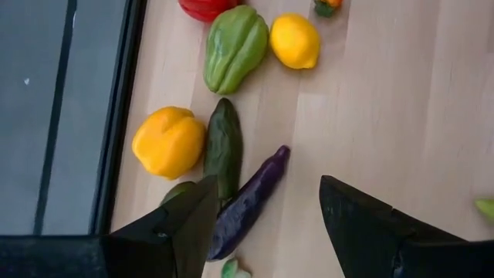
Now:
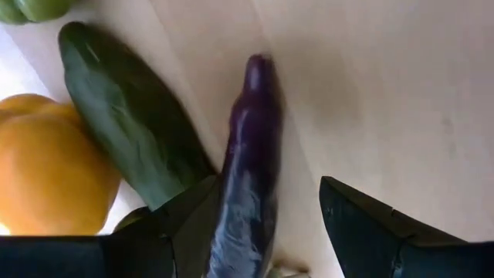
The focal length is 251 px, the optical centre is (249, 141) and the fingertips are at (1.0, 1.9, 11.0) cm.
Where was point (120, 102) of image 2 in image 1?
[228, 133]
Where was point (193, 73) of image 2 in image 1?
[256, 140]
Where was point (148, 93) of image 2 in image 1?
[236, 137]
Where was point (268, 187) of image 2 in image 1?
[262, 200]
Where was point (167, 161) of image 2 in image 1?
[227, 167]
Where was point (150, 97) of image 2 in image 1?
[236, 139]
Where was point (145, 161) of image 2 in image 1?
[220, 161]
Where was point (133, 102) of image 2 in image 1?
[231, 137]
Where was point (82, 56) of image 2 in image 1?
[224, 112]
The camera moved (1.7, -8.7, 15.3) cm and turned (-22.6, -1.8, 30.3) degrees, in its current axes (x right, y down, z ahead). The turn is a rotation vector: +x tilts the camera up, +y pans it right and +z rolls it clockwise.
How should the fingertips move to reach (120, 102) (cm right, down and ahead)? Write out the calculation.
Same point in image 1: (228, 133)
Lens distortion: small
Without the rotation = (228, 133) rotated by (22.6, 1.8, -30.3) degrees = (206, 43)
Shift in x = 206 - 120 = 86 px
Pixels from centre = 206 - 249 = -43 px
Depth = (focal length * move right - pixels from centre * move ahead) / shift = (251 * 1.7 - (-43) * 15.3) / 86 = (426.7 - (-657.9)) / 86 = 1084.6 / 86 = 12.6 cm
Right of the camera = (x - centre x) * depth / focal length = (120 - 249) * 12.6 / 251 = -6.5 cm
Down from the camera = (y - centre y) * depth / focal length = (102 - 141) * 12.6 / 251 = -2.0 cm
From the fingertips = (right, down, depth) - fingertips = (-6.5, -2.0, 12.6) - (1.0, 1.9, 11.0) = (-7.5, -3.9, 1.6) cm
Would closing now pinch that exact spot? no
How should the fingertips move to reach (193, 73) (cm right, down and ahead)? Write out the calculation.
Same point in image 1: (256, 140)
Lens distortion: small
Without the rotation = (256, 140) rotated by (22.6, 1.8, -30.3) degrees = (236, 34)
Shift in x = 236 - 193 = 43 px
Pixels from centre = 236 - 249 = -13 px
Depth = (focal length * move right - pixels from centre * move ahead) / shift = (251 * 1.7 - (-13) * 15.3) / 43 = (426.7 - (-198.9)) / 43 = 625.6 / 43 = 14.5 cm
Right of the camera = (x - centre x) * depth / focal length = (193 - 249) * 14.5 / 251 = -3.2 cm
Down from the camera = (y - centre y) * depth / focal length = (73 - 141) * 14.5 / 251 = -3.9 cm
From the fingertips = (right, down, depth) - fingertips = (-3.2, -3.9, 14.5) - (1.0, 1.9, 11.0) = (-4.2, -5.8, 3.5) cm
Would closing now pinch that exact spot? no
